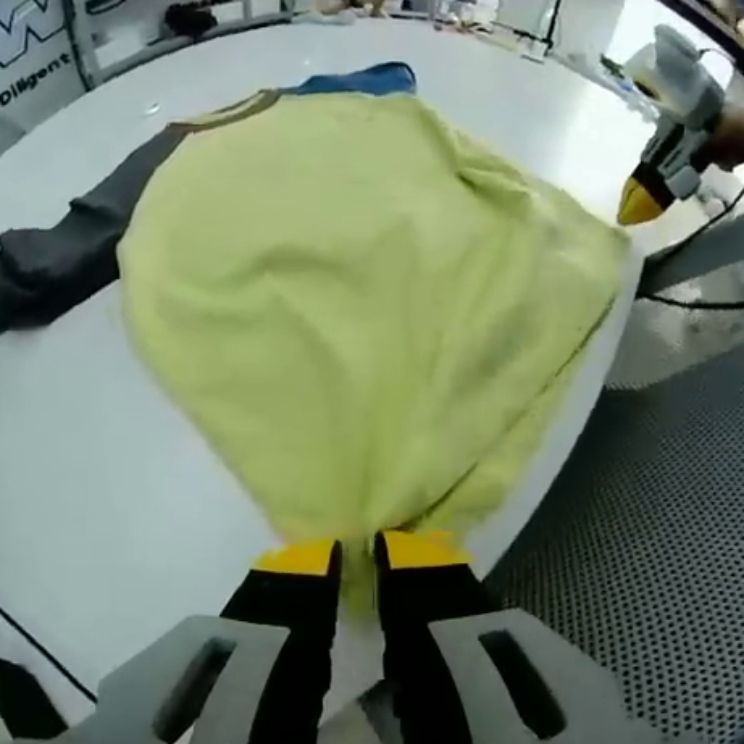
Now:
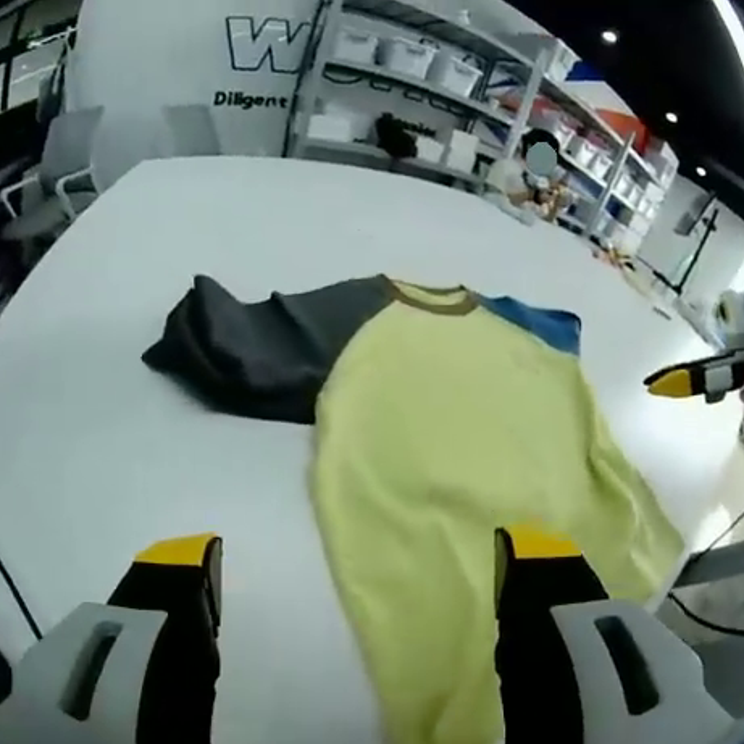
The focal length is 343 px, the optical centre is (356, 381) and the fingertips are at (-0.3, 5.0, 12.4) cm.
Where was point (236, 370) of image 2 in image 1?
[44, 277]
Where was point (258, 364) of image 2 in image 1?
[61, 259]
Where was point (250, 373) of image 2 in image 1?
[54, 270]
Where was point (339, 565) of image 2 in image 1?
[172, 386]
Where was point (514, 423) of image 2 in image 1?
[344, 167]
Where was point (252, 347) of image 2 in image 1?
[57, 252]
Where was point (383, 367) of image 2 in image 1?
[181, 191]
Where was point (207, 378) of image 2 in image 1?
[30, 303]
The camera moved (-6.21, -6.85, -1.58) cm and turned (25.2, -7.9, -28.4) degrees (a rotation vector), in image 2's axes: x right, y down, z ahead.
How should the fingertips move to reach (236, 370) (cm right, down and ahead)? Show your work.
Match in image 1: (44, 277)
Lens distortion: too large to triangulate
Estimated depth ~ 22.0 cm
Right of the camera ~ -8.0 cm
Down from the camera ~ -0.8 cm
Offset = (right, down, depth) - fingertips = (-8.0, -0.8, 22.0) - (-0.3, 5.0, 12.4) = (-7.7, -5.8, 9.6) cm
Between the fingers? no
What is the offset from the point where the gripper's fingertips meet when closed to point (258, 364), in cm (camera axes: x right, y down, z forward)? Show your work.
Match in image 1: (61, 259)
Lens distortion: too large to triangulate
Estimated depth ~ 23.4 cm
Right of the camera ~ -6.9 cm
Down from the camera ~ -1.2 cm
Offset = (right, down, depth) - fingertips = (-6.9, -1.2, 23.4) - (-0.3, 5.0, 12.4) = (-6.6, -6.2, 11.0) cm
Between the fingers? no
